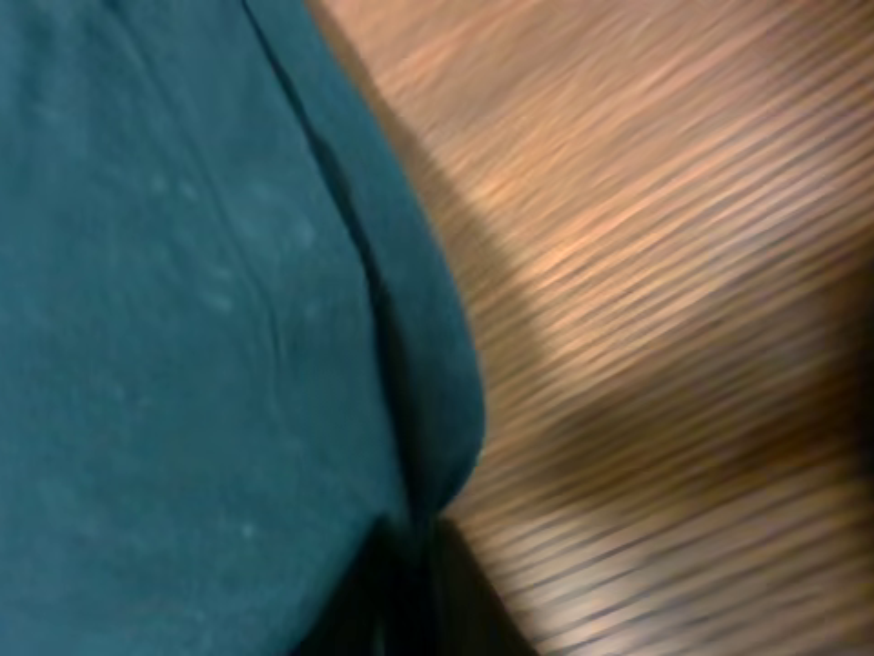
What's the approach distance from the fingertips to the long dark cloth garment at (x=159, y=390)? 2.5 centimeters
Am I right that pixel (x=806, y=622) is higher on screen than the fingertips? no
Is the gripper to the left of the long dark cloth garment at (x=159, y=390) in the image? no
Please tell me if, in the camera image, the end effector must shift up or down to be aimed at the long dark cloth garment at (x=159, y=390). up
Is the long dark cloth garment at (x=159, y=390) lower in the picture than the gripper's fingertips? no
